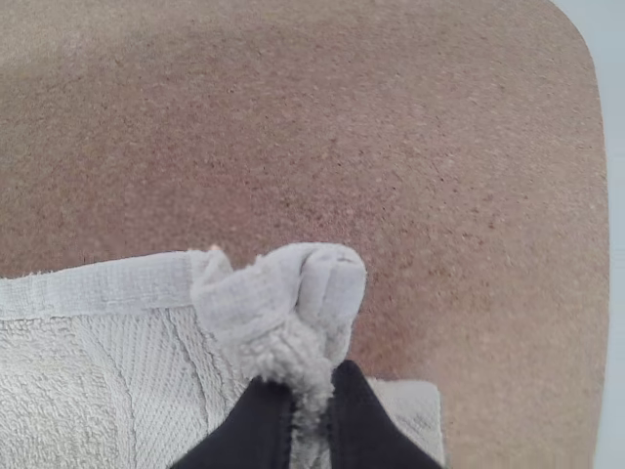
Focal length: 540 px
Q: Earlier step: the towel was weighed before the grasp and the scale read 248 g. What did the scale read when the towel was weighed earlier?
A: 248 g
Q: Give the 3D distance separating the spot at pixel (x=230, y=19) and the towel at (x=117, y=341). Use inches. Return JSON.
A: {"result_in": 4.8}
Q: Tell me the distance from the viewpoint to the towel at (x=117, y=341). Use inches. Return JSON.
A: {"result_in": 5.8}
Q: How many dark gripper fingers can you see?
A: Two
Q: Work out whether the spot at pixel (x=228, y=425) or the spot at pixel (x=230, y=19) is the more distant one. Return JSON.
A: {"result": "spot at pixel (x=230, y=19)"}
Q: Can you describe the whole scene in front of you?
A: Your dark gripper fingers are at the bottom of the view, with a bunched part of a whitish towel between them. The rest of the towel spreads to the lower left over a brown, speckled surface with a rounded corner. Beyond the right edge of that surface is a pale, plain area.
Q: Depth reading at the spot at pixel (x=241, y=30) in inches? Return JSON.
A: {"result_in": 7.3}
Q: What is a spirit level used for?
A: It is used to check whether a surface is level or upright.
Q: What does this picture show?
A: A pale towel is pinched between dark gripper fingers over a brown, speckled surface.
